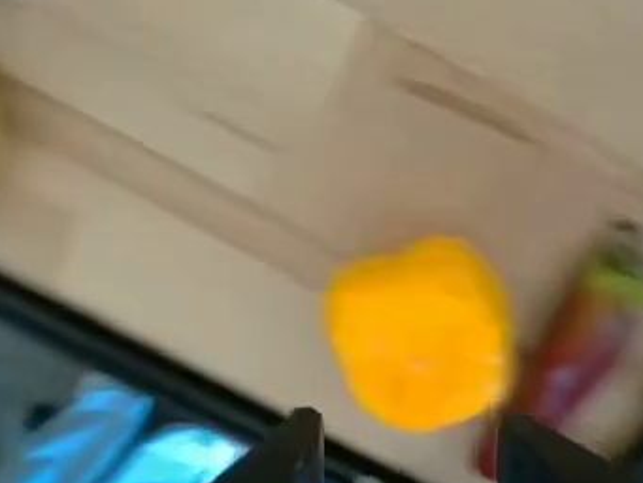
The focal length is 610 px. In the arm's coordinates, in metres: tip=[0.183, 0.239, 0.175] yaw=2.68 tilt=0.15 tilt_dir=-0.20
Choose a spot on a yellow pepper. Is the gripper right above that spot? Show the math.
Yellow pepper: pixel (421, 334)
Where the gripper would land: (429, 246)
Error right in the image ≈ -0.001 m
Error up in the image ≈ -0.026 m
Image right, in the arm's axes = (cos(yaw), sin(yaw)) = (cos(2.68), sin(2.68)) = (-0.895, 0.445)
Image up, in the arm's axes = (-sin(yaw), cos(yaw)) = (-0.445, -0.895)
Move = error right * image right + error up * image up = -0.001 * (-0.895, 0.445) + (-0.026) * (-0.445, -0.895) = (0.012, 0.023) m
Goal = tip + move = (0.183, 0.239) + (0.012, 0.023) = (0.195, 0.262) m
Distance to move = sqrt(0.012^2 + 0.023^2) = 0.026 m
Lined up (within 0.02 m)? 0.026 >= 0.02, so no
